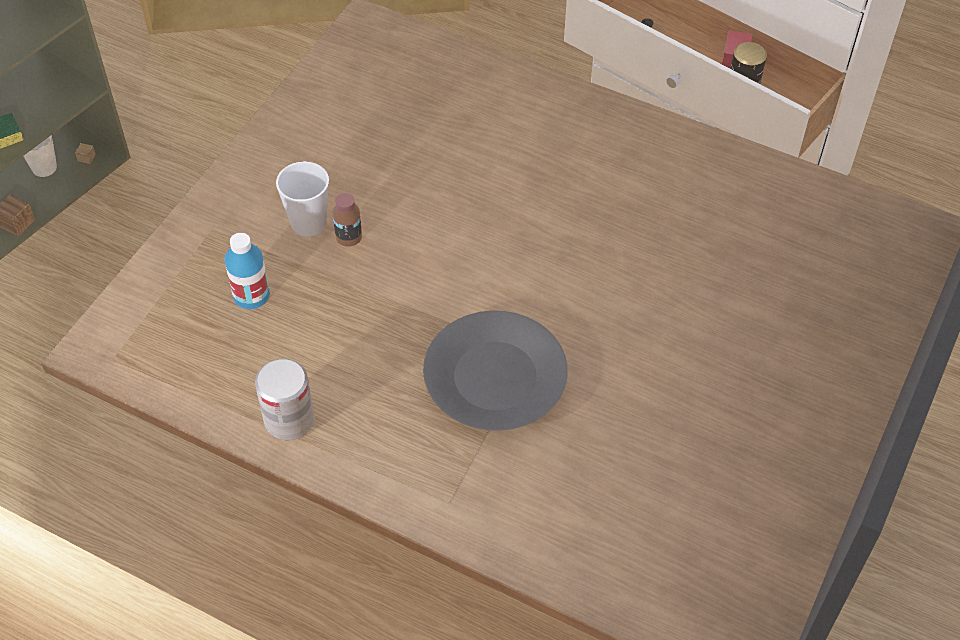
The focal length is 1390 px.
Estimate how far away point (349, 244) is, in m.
2.226
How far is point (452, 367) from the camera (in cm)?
208.6
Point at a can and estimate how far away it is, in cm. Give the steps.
Location: (285, 399)
Edges: (277, 359), (292, 439)
Apparent span = √((292 − 277)² + (439 − 359)²) = 81 px
Real span ≈ 12.3 cm
Distance = focal length × real span ÷ apparent span = 1390 × 12.3 ÷ 81 = 211.1 cm
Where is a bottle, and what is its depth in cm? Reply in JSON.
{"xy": [347, 220], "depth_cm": 217.9}
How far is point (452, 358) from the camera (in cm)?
209.3
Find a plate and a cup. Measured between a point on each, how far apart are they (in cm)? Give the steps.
Plate: at (495, 370), depth ≈ 208.4 cm
Cup: at (304, 196), depth ≈ 225.0 cm
Offset in the image plane ≈ 41.4 cm
Depth offset = 225.0 − 208.4 = 16.6 cm
Straight-line distance = √(offset in the image plane² + depth offset²) = √(41.4² + 16.6²) = 44.6 cm
